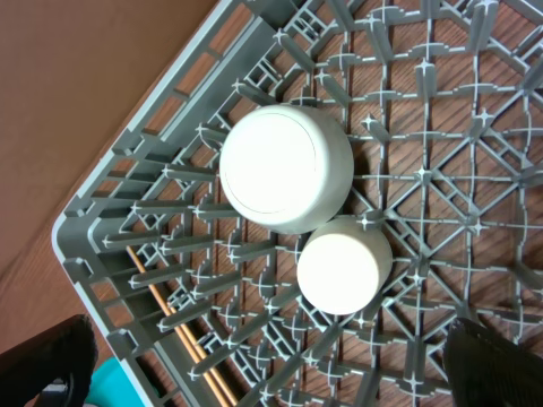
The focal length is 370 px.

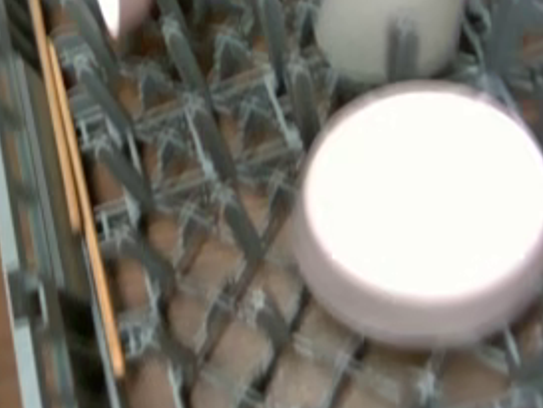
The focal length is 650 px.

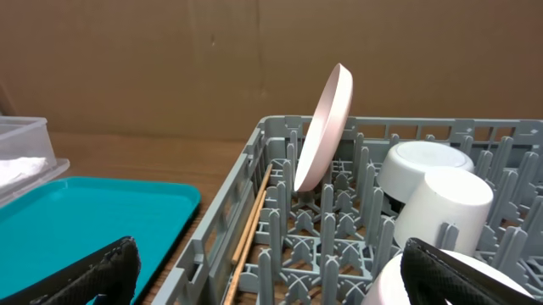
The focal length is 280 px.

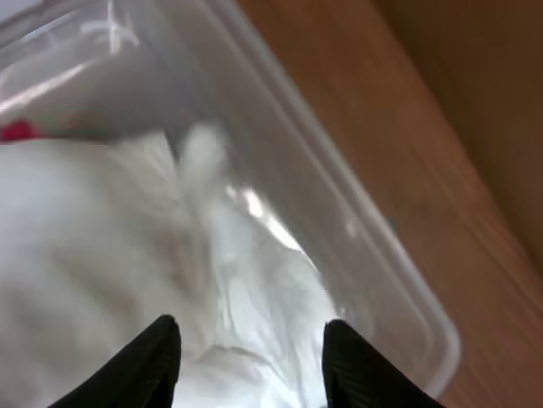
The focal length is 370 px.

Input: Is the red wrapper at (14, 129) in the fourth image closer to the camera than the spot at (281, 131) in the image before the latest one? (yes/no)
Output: Yes
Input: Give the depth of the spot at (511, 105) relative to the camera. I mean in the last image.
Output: 11.5 inches
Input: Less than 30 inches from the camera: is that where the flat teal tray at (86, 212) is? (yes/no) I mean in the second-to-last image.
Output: Yes
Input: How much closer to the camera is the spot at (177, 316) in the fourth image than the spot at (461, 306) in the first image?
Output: 2.2 inches
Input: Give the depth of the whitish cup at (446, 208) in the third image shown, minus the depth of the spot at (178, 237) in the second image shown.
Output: -5.6 inches
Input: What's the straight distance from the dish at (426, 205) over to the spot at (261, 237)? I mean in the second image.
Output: 4.4 inches
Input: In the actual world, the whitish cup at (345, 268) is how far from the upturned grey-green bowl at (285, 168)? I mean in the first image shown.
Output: 3.6 inches
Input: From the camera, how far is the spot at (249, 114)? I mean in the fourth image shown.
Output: 11.0 inches
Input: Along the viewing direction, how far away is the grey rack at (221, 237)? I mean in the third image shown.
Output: 10.9 inches
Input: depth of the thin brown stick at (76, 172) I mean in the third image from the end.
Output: 15.6 inches
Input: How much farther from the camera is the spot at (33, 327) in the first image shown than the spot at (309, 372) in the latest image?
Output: 11.4 inches
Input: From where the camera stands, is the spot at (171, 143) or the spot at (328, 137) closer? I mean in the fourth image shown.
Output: The spot at (171, 143)
